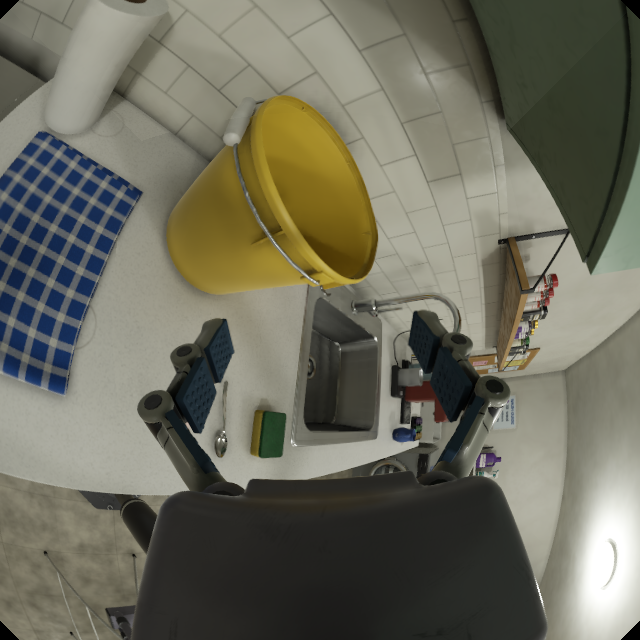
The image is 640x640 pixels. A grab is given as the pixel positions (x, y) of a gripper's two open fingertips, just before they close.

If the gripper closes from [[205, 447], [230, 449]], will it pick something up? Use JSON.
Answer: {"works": true}

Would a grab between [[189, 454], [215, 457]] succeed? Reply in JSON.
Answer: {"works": false, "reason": "misses"}

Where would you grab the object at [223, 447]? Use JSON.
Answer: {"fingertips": [[208, 439], [230, 444]]}

